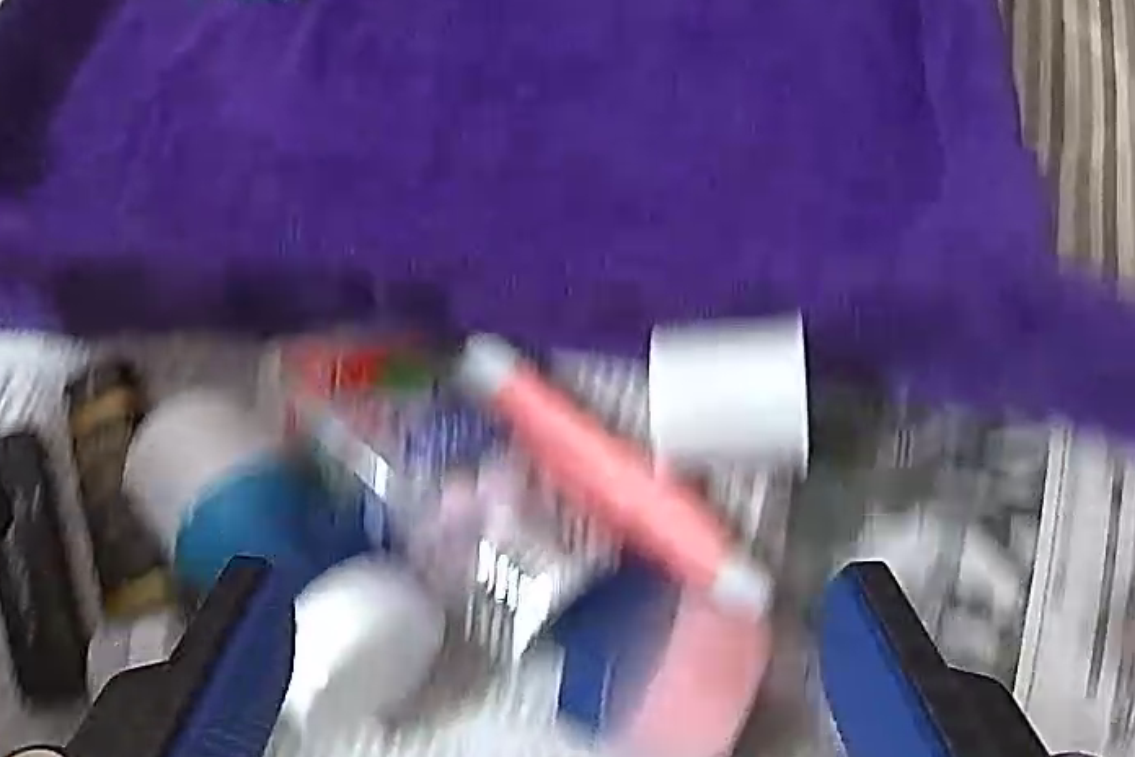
The white roll at (723, 384) — how wide is it in reality?
Answer:
3.2 cm
If I drew a straight line from the pink pen at (620, 482) to the white roll at (723, 384), how long would it be?
Answer:
3.0 cm
